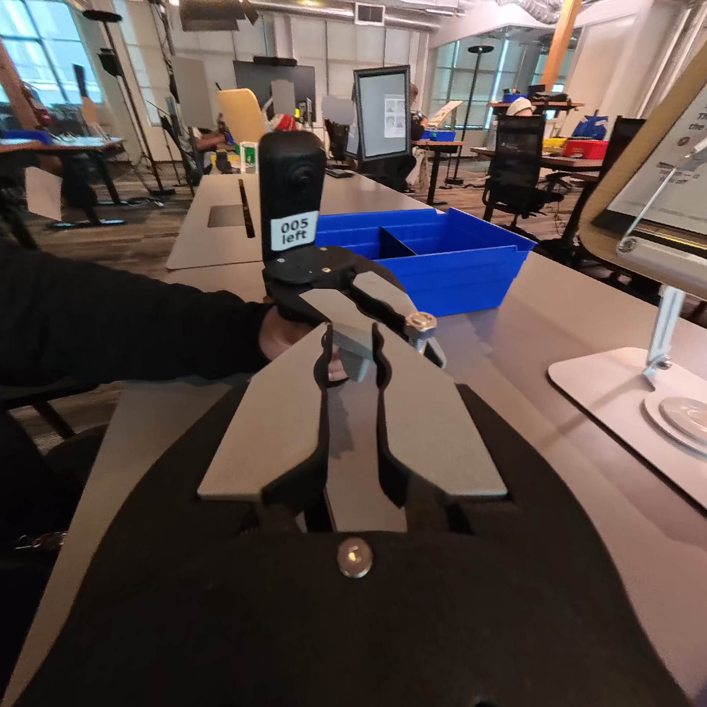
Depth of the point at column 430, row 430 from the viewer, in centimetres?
7.8cm.
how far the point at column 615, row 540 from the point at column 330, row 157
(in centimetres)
538.5cm.
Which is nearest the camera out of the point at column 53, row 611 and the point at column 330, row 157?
The point at column 53, row 611.
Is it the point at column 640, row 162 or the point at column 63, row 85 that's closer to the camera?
The point at column 640, row 162.
